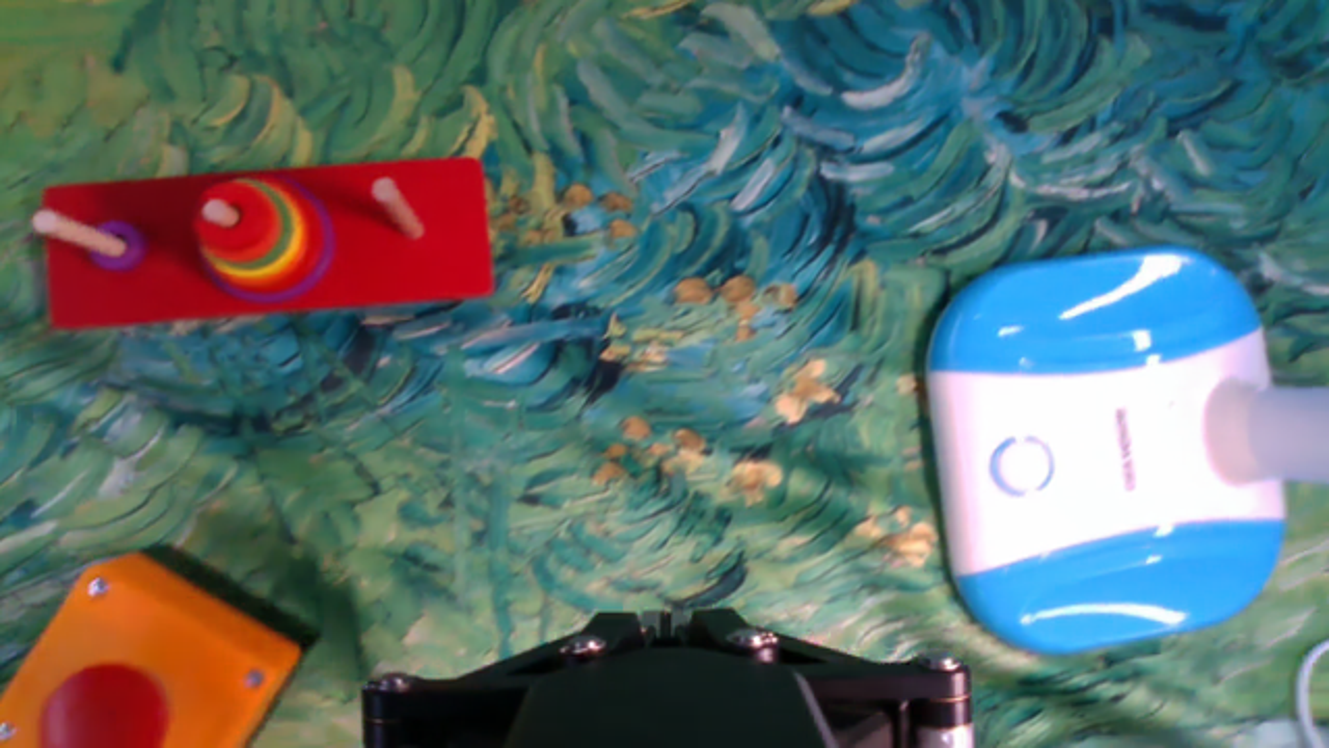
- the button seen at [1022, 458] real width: 0.026 m
